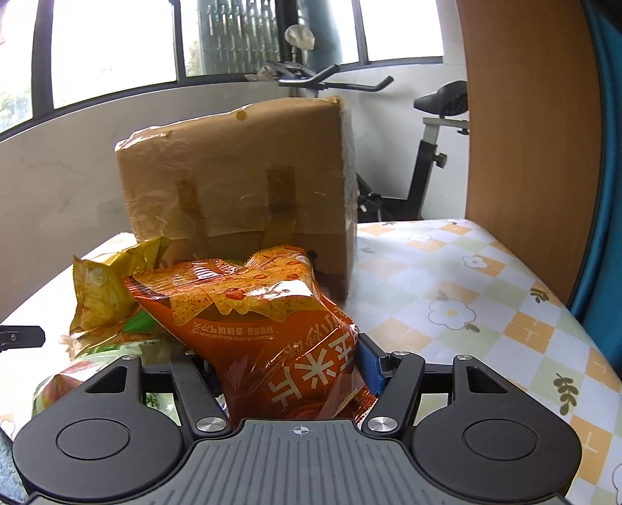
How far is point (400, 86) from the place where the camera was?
1075 mm

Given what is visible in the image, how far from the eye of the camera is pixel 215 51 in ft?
4.267

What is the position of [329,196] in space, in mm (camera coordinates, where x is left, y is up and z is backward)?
(-29, 74, -281)

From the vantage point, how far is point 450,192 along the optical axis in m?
1.117

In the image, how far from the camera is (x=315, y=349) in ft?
0.334

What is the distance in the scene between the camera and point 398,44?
1093mm

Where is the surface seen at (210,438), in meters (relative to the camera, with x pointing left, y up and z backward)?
(0.019, -0.036, -0.053)

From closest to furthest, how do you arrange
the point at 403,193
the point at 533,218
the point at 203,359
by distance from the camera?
the point at 203,359 → the point at 533,218 → the point at 403,193

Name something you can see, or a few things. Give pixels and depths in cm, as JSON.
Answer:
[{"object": "box", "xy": [241, 175], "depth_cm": 28.5}, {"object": "orange chip bag", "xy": [264, 310], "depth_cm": 9.8}, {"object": "wooden panel", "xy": [524, 136], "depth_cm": 39.5}, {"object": "exercise bike", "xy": [427, 155], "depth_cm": 89.5}]

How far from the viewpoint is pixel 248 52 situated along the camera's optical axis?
56.68 inches

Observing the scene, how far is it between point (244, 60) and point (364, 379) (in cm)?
194.3

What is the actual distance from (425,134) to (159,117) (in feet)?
3.627

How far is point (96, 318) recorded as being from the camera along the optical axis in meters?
0.257

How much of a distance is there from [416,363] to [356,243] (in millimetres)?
408

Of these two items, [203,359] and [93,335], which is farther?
[93,335]

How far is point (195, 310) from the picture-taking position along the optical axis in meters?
0.095

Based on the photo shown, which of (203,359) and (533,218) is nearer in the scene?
(203,359)

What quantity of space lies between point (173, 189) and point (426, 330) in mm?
319
